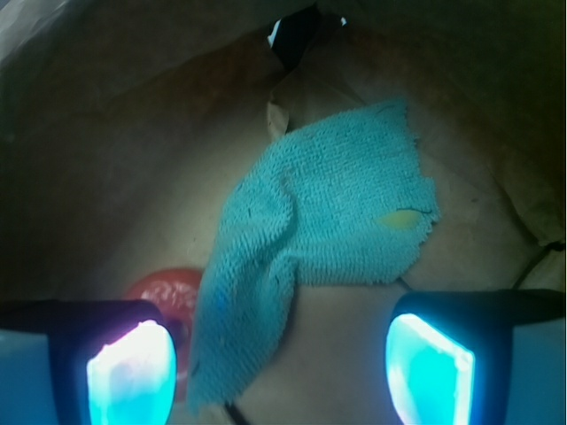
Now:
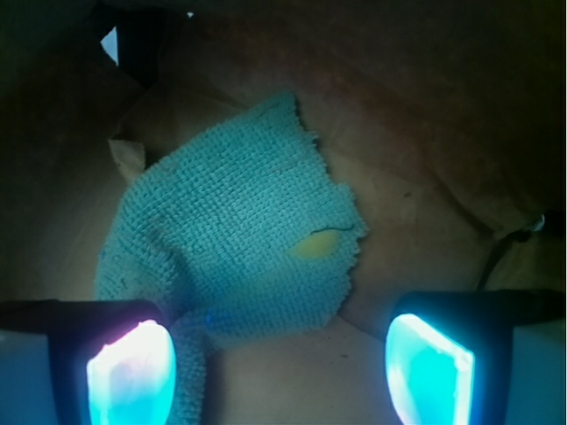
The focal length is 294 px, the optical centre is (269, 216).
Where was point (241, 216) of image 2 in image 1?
[346, 184]
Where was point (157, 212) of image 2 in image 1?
[291, 165]
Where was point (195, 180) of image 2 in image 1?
[324, 148]
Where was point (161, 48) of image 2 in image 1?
[310, 42]
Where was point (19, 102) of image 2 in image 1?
[202, 57]
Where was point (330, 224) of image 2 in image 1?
[413, 206]
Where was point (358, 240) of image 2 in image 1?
[432, 223]
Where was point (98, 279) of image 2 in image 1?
[228, 205]
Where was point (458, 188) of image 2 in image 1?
[518, 202]
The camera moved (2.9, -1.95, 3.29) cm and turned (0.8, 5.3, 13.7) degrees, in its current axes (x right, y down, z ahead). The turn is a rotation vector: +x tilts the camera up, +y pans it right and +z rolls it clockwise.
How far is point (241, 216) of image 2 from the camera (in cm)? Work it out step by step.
Match in image 1: (346, 184)
Lens distortion: small
Without the rotation = (346, 184) rotated by (-0.8, -5.3, -13.7) degrees = (309, 175)
Parallax in x = 309 - 241 = 68 px
Pixels from centre = 309 - 269 = 40 px
Depth = (focal length × move right - pixels from centre × move ahead) / parallax = (294 × 2.9 - 40 × 3.29) / 68 = (852.6 - 131.6) / 68 = 721 / 68 = 10.6 cm
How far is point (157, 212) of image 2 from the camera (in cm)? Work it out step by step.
Match in image 1: (291, 165)
Lens distortion: small
Without the rotation = (291, 165) rotated by (-0.8, -5.3, -13.7) degrees = (252, 169)
Parallax in x = 252 - 157 = 95 px
Pixels from centre = 252 - 269 = -17 px
Depth = (focal length × move right - pixels from centre × move ahead) / parallax = (294 × 2.9 - (-17) × 3.29) / 95 = (852.6 - (-55.93)) / 95 = 908.53 / 95 = 9.6 cm
